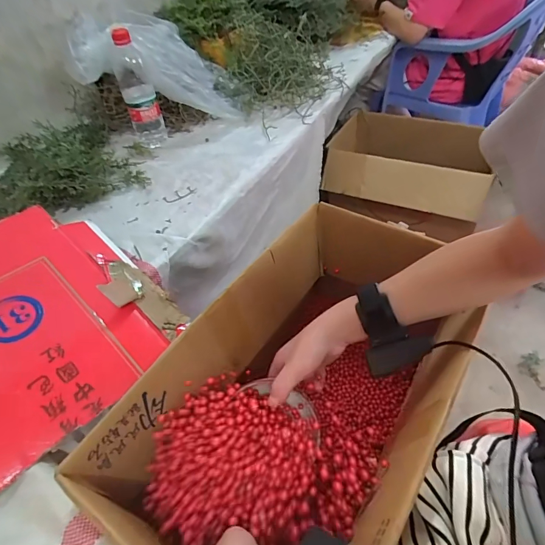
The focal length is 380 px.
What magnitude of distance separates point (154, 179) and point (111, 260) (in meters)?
0.267

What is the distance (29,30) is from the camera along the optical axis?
75.8cm

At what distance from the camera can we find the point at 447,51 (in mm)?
1117

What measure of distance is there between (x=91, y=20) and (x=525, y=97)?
80.3 centimetres

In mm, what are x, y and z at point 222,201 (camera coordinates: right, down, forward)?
(-89, -127, 677)

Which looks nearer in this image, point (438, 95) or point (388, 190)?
point (388, 190)

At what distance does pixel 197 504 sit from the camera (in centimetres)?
34.3

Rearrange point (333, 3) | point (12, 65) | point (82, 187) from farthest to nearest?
point (333, 3) > point (12, 65) > point (82, 187)

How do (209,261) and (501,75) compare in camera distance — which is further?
(501,75)

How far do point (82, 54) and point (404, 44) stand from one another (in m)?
0.933

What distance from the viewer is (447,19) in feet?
3.523

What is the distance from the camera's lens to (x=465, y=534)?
300 millimetres

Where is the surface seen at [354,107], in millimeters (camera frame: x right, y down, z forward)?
(298, -594, 1362)

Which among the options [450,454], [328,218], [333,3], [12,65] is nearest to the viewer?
[450,454]

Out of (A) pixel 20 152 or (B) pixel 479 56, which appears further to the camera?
(B) pixel 479 56

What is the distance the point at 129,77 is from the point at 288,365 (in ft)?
2.195

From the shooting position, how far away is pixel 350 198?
1162mm

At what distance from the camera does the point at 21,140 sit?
2.455 ft

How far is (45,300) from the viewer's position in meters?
0.476

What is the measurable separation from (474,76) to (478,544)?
133.0 centimetres

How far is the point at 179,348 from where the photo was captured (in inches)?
16.08

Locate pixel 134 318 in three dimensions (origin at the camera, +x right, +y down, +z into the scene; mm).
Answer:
(-176, 59, 483)

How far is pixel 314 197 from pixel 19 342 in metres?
0.757
